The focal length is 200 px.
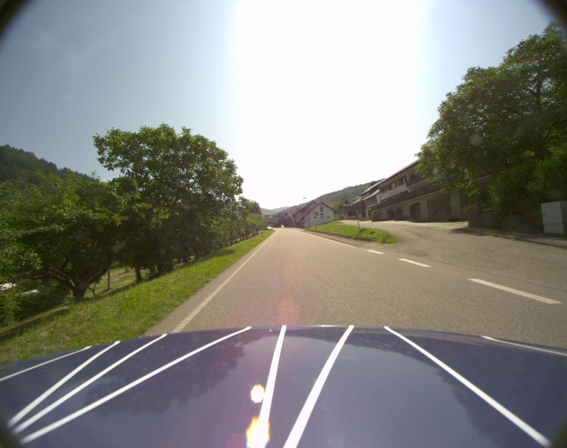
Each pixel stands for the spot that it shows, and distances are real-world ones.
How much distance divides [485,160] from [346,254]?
40.4 ft

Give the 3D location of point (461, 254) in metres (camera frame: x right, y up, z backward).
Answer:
(7.30, -1.15, -8.22)

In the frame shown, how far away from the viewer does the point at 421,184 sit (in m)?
32.7

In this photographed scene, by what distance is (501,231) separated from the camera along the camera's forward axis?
38.6 feet

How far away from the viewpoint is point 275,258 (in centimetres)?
1005

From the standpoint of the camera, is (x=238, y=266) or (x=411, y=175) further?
(x=411, y=175)

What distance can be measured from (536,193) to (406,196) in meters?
24.1

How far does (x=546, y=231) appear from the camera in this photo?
922 centimetres

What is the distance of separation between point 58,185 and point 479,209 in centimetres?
2147

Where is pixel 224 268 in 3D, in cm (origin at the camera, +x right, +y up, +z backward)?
(-238, -167, -794)

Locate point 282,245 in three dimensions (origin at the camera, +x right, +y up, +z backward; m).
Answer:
(-0.20, -1.60, -16.54)

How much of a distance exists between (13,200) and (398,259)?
1310 cm

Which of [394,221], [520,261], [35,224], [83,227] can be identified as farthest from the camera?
[394,221]

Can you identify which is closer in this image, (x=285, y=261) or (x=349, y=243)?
(x=285, y=261)

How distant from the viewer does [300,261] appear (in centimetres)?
904

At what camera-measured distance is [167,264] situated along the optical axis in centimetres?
1062

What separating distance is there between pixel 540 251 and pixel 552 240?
213cm

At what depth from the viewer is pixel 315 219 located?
70720mm

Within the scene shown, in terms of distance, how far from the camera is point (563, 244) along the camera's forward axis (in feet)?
24.7

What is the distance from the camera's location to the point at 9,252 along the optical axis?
3.61 meters

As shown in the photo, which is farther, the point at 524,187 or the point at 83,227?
the point at 524,187

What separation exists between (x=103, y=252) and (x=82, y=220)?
1.79 m

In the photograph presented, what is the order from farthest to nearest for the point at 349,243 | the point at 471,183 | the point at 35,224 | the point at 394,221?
the point at 394,221 > the point at 471,183 > the point at 349,243 > the point at 35,224
